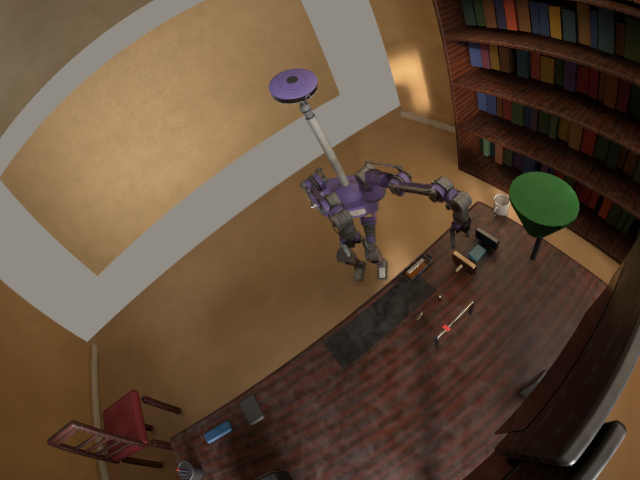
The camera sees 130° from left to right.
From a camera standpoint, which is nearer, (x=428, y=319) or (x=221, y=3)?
(x=428, y=319)

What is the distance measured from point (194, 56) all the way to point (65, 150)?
260.0cm

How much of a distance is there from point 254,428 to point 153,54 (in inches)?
189.61

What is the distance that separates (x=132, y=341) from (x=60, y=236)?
283.4 centimetres

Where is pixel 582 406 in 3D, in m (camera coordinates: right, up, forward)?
(0.311, -0.197, 0.187)

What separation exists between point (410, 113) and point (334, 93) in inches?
85.16

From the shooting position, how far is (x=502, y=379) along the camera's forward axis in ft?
2.65

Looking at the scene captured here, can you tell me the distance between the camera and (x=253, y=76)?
4.19 m

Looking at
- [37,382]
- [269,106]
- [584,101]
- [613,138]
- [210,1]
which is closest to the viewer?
[613,138]

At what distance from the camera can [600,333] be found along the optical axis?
313 millimetres

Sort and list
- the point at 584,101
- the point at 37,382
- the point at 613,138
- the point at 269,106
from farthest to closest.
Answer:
the point at 269,106 → the point at 37,382 → the point at 584,101 → the point at 613,138

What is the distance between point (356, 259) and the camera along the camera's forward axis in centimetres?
210.1

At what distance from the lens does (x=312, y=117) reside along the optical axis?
1356 mm

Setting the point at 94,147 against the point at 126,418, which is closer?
the point at 126,418

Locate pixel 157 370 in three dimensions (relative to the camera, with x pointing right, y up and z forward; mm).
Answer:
(-1698, -1363, 2395)

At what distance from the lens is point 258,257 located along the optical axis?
115.09 inches

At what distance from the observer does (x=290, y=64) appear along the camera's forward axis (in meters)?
4.38

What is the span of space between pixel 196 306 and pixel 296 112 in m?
3.91

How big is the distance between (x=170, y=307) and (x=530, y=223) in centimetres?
339.3

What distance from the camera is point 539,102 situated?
1.44m

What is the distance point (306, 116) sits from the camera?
1.35m

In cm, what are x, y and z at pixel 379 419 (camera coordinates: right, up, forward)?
(22.4, -67.6, 89.9)

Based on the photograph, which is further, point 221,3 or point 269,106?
point 269,106
